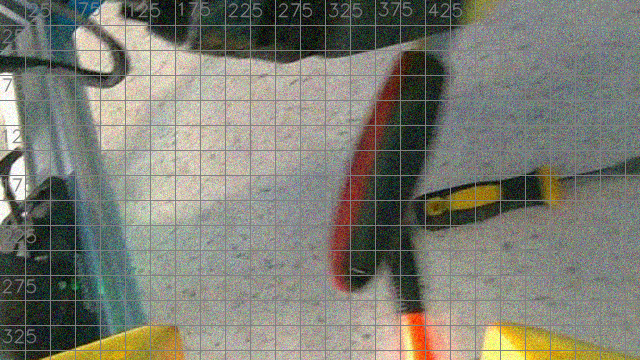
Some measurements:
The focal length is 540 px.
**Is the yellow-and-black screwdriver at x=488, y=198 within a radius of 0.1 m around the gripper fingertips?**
No

